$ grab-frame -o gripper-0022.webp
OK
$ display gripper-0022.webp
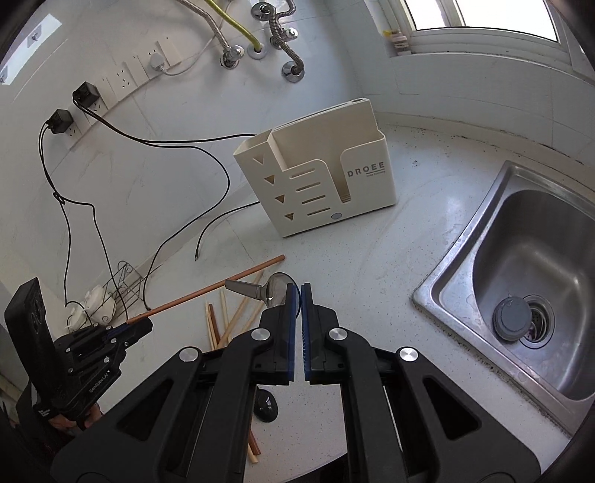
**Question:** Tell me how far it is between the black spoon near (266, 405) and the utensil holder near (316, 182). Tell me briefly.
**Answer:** roughly 11.7 inches

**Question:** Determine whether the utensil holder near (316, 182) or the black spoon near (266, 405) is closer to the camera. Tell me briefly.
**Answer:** The black spoon is in front.

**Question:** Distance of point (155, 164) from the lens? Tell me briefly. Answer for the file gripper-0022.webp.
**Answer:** Around 17.6 inches.

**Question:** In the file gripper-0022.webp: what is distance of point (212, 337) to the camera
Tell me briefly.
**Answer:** Roughly 11.7 inches.

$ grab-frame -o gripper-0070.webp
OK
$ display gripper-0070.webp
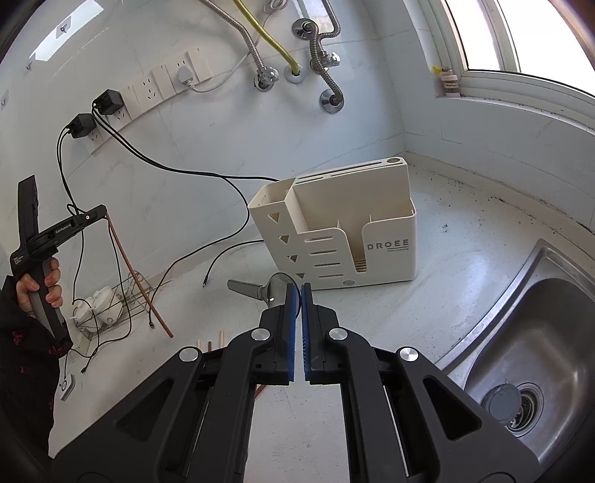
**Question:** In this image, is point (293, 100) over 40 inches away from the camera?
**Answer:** no

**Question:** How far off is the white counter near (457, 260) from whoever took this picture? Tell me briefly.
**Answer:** The depth is 11.9 inches.

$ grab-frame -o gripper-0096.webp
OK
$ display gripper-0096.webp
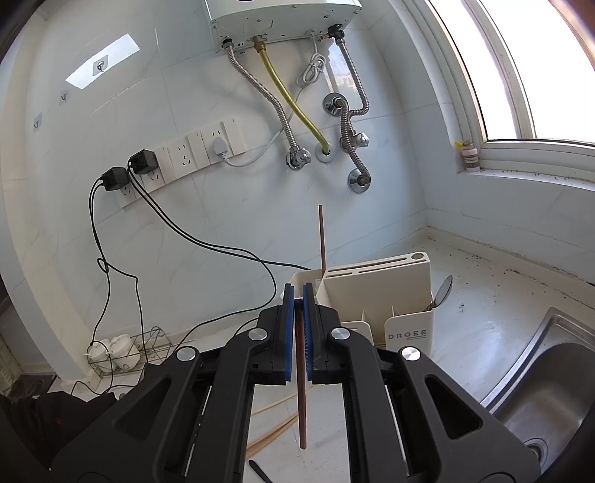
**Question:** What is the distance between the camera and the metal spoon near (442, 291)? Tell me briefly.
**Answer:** About 9.3 inches from the camera.

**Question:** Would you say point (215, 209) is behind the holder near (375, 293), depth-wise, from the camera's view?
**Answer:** yes

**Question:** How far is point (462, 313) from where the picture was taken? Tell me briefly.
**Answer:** The depth is 13.2 inches.

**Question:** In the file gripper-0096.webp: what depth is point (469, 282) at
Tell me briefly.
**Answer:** Somewhere near 15.7 inches.

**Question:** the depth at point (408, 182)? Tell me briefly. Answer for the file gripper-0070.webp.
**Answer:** About 10.5 inches from the camera.

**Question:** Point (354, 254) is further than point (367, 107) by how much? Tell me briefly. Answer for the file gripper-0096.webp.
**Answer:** I'd say 6.0 inches.

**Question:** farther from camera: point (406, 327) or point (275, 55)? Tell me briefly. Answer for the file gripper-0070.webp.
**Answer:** Point (275, 55) is the more distant one.

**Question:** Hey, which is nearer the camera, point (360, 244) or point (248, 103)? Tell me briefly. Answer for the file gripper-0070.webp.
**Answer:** Point (360, 244) is closest.

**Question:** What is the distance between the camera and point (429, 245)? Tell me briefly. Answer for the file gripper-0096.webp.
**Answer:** It's roughly 24.0 inches from the lens.

